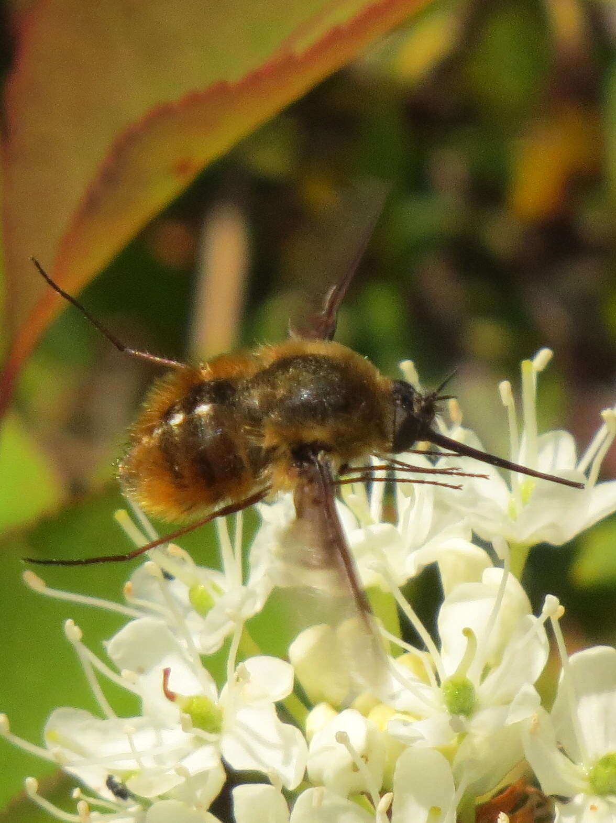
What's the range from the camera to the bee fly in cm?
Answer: 5.6 cm
